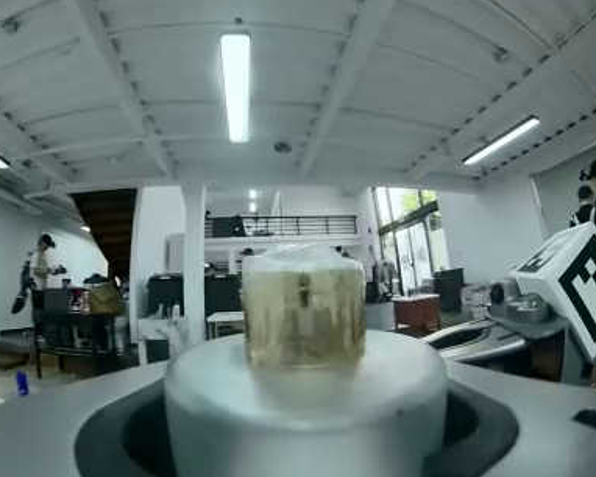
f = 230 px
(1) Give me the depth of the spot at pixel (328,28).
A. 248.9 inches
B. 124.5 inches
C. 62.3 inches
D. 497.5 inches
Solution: C. 62.3 inches
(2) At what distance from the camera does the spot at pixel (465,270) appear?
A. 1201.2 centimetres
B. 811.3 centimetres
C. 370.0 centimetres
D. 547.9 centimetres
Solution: D. 547.9 centimetres
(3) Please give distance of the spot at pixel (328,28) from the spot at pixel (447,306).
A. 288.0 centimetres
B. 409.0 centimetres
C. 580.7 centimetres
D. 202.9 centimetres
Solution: C. 580.7 centimetres
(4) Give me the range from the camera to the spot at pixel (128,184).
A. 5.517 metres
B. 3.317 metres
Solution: B. 3.317 metres
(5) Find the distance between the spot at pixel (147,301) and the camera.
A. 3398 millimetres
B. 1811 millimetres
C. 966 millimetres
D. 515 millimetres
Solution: A. 3398 millimetres
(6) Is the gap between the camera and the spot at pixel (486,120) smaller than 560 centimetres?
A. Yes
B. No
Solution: A. Yes
